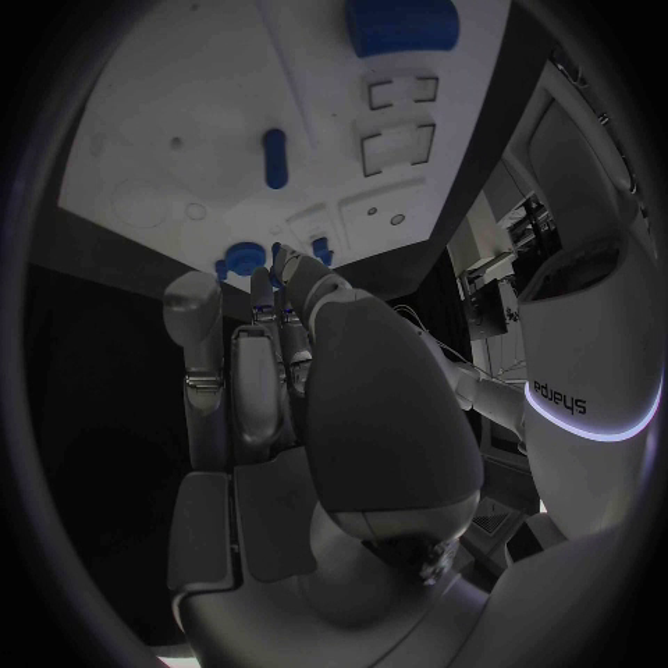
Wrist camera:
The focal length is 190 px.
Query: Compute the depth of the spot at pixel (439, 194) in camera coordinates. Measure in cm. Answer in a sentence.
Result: The spot at pixel (439, 194) appears at a camera distance of 21.5 cm.
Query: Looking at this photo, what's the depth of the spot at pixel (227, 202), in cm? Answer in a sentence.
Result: From the viewpoint of this photo, the spot at pixel (227, 202) is 15.9 cm away.
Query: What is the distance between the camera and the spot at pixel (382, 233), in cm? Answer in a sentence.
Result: From where the picture was taken, the spot at pixel (382, 233) is about 28.4 cm away.
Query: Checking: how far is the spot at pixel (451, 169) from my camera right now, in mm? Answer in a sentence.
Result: Seen from the camera, the spot at pixel (451, 169) lies at a depth of 172 mm.
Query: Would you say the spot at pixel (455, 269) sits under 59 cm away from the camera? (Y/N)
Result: N
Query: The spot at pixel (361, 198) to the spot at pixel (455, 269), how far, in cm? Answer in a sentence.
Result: The estimated distance from the spot at pixel (455, 269) to the spot at pixel (361, 198) is 158.1 cm.
